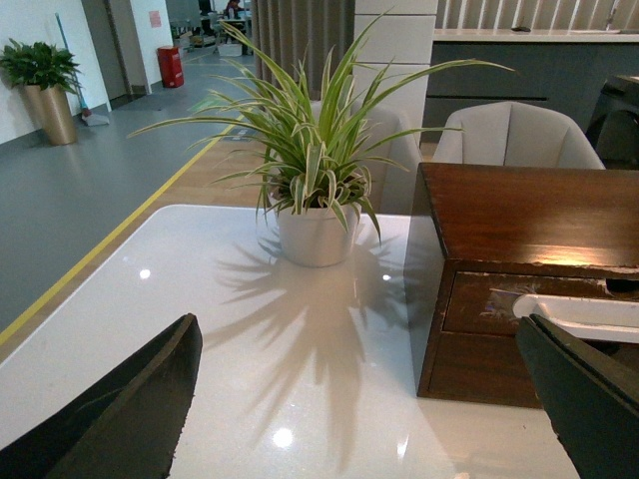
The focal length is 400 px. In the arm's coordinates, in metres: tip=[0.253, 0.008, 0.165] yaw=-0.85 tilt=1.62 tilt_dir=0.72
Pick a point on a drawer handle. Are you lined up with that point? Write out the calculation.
Drawer handle: at (579, 311)
Where the gripper would land if lowered straight down: below the picture
Offset right in the picture ~ 0.244 m
Offset up in the picture ~ 0.225 m
Picture right, in the arm's axes = (cos(yaw), sin(yaw)) = (cos(-0.85), sin(-0.85)) = (0.660, -0.751)
Picture up, in the arm's axes = (-sin(yaw), cos(yaw)) = (0.751, 0.660)
Move = offset right * picture right + offset up * picture up = 0.244 * (0.660, -0.751) + 0.225 * (0.751, 0.660) = (0.330, -0.035) m
Target = tip + move = (0.253, 0.008) + (0.330, -0.035) = (0.583, -0.027) m
Distance to move = sqrt(0.330**2 + (-0.035)**2) = 0.332 m
Lined up (within 0.02 m)? 0.332 >= 0.02, so no
